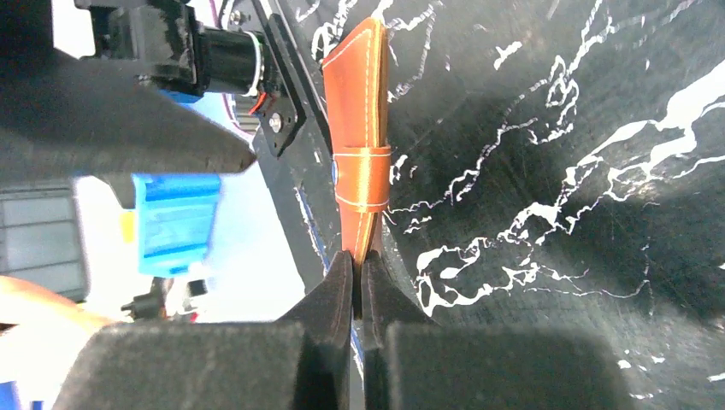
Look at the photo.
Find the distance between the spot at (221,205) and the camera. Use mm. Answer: 565 mm
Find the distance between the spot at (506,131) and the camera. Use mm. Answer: 190 mm
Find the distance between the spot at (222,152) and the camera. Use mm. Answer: 124 mm
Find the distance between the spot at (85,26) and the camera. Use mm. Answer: 278 mm
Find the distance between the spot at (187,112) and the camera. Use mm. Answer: 129 mm
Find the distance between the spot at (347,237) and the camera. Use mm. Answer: 137 mm
